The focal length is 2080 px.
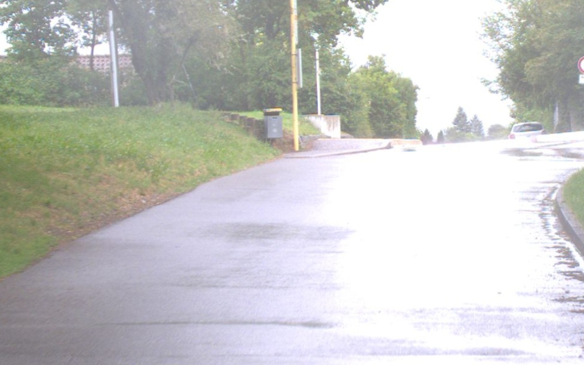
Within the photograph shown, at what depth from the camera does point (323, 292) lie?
1519 cm

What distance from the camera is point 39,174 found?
79.6 ft

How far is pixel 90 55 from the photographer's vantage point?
215 feet

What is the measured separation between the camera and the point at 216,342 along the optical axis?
491 inches

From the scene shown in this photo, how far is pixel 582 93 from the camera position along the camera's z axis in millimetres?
75859

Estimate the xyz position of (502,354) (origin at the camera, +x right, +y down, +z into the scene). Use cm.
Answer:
(122, 99, 1209)

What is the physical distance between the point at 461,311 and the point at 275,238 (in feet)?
20.7

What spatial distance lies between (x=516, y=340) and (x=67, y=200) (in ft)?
37.5

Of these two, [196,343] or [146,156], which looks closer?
[196,343]

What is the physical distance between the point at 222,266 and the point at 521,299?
334cm

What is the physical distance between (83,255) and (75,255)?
0.12 metres

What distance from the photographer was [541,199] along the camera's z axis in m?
26.0

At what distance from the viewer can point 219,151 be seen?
110ft

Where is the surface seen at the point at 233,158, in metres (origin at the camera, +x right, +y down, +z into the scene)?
(-0.95, -0.39, 33.88)

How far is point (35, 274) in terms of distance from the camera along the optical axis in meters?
16.4

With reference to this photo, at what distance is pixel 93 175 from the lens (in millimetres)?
25949

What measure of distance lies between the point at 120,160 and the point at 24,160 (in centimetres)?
257

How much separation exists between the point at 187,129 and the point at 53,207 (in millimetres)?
13054

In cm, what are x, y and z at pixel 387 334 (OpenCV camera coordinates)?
(58, 91, 1266)
